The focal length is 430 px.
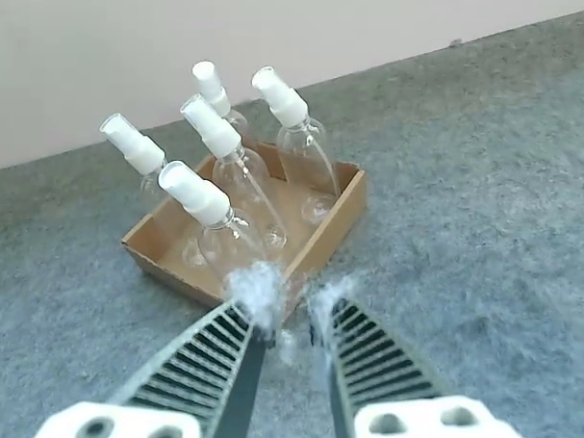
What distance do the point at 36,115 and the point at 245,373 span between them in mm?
630

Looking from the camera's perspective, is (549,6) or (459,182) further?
(549,6)

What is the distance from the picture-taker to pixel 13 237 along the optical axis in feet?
1.72

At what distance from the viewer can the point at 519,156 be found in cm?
42.2

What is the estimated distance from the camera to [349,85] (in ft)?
1.84

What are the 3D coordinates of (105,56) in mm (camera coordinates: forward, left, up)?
(549, 235, 204)

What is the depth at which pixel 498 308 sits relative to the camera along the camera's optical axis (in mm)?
331

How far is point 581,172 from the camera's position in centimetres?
39.3

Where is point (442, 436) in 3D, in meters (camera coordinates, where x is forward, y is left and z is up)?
(0.076, -0.026, -0.038)

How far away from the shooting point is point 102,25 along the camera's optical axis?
0.52m

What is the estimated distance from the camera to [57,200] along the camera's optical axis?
0.55 metres

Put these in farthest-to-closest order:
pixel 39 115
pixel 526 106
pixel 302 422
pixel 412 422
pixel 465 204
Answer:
1. pixel 39 115
2. pixel 526 106
3. pixel 465 204
4. pixel 302 422
5. pixel 412 422

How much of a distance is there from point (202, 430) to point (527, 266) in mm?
339

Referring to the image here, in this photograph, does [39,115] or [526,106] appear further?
[39,115]

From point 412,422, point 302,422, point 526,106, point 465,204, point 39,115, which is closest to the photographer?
point 412,422

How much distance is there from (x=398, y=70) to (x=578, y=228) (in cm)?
29.6

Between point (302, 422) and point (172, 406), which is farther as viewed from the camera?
point (302, 422)

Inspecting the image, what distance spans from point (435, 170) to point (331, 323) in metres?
0.36

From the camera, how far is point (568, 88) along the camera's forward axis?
18.27 inches

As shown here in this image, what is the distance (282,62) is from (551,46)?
0.33m

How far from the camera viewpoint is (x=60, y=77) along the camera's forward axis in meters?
0.56

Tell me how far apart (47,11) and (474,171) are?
50.3cm

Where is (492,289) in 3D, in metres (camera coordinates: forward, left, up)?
(0.342, -0.157, -0.055)
